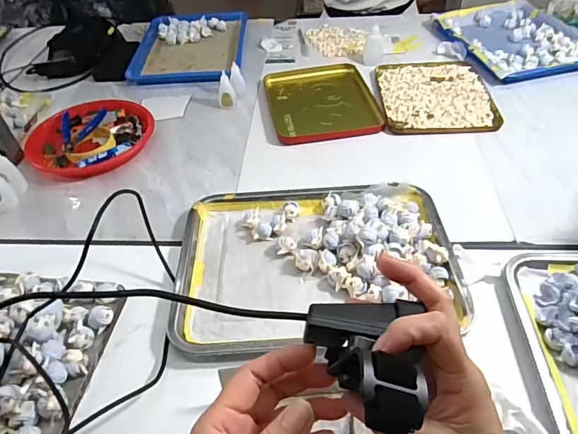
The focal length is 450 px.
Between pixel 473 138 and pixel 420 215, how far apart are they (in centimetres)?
22.5

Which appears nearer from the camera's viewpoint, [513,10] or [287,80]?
[287,80]

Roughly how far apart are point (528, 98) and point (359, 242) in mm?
516

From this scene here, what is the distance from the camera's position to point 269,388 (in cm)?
28.1

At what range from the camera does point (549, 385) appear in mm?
439

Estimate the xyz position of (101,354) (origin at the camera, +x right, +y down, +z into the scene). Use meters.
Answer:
(-0.213, 0.156, 0.509)

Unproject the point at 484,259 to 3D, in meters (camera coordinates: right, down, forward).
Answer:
(0.249, 0.053, 0.571)

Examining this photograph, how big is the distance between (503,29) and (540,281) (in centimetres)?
72.3

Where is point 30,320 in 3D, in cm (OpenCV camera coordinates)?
(-27.9, 11.2, 48.5)

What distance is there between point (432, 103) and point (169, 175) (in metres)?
0.495

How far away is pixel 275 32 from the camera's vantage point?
1.143 m

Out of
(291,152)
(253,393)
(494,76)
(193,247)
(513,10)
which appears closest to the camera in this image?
(253,393)

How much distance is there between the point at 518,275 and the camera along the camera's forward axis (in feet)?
1.786

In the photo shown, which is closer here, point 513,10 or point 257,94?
point 257,94

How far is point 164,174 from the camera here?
2.458 feet

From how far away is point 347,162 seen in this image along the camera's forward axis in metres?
0.739

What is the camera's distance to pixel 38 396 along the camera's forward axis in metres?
0.456

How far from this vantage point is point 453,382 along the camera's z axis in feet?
0.831

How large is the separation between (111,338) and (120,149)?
0.371m

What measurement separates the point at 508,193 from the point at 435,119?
0.204 m

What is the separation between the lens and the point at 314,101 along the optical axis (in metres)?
0.896

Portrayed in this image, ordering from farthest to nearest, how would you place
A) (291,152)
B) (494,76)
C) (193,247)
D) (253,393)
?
(494,76) > (291,152) > (193,247) > (253,393)

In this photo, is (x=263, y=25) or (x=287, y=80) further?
(x=263, y=25)
